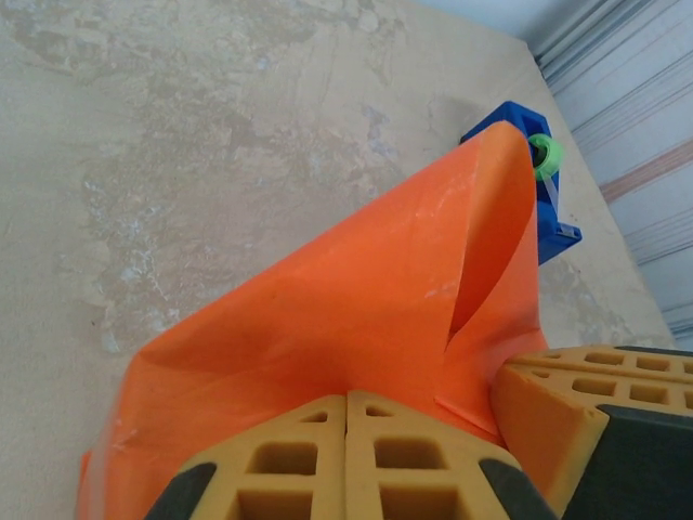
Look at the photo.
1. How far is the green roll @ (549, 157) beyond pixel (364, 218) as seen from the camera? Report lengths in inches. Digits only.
10.9
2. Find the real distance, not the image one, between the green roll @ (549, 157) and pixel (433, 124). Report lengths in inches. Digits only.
4.8
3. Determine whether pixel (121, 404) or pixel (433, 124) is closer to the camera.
pixel (121, 404)
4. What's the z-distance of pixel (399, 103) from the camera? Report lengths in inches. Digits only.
16.8
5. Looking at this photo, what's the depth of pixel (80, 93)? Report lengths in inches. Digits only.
10.3
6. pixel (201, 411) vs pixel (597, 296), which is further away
pixel (597, 296)
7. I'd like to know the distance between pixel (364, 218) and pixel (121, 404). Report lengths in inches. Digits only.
3.0
